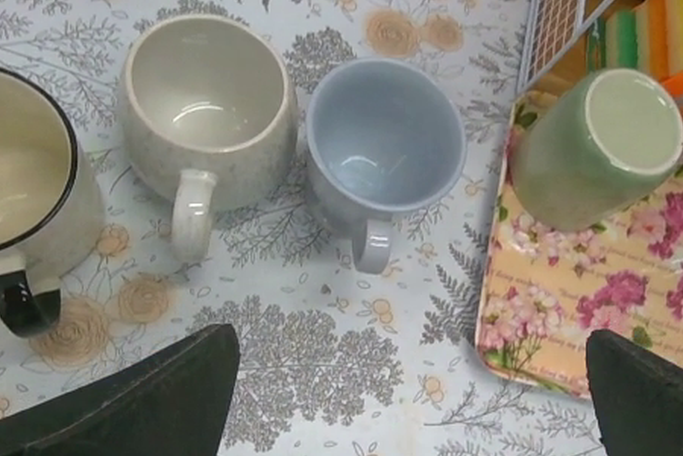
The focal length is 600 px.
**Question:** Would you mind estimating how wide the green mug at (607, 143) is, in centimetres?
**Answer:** 7.7

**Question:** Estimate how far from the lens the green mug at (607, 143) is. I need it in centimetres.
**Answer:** 35.1

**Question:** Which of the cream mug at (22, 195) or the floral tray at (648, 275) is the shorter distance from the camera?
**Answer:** cream mug

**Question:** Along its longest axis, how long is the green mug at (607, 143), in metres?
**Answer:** 0.115

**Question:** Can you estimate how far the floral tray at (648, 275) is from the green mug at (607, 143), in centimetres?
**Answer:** 13.7

